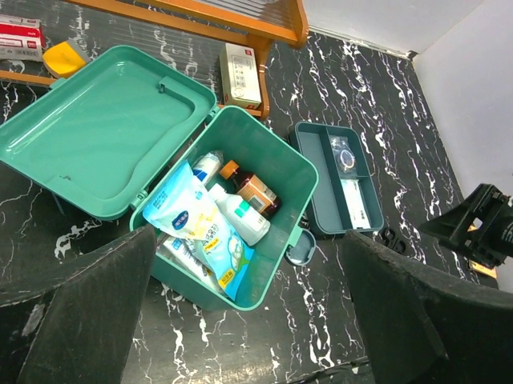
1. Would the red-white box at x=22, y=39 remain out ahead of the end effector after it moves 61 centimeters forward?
No.
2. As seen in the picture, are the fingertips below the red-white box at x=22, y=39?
Yes.
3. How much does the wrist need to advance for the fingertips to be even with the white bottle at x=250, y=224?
Looks like 17 centimeters.
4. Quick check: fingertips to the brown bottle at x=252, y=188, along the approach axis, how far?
Approx. 22 centimeters.
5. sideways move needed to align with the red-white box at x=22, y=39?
Approximately 30 centimeters left.
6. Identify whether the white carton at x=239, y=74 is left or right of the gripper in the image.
Left, no doubt.
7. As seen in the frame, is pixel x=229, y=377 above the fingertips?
No.
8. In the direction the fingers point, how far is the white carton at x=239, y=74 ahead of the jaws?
That'd be 42 centimeters.
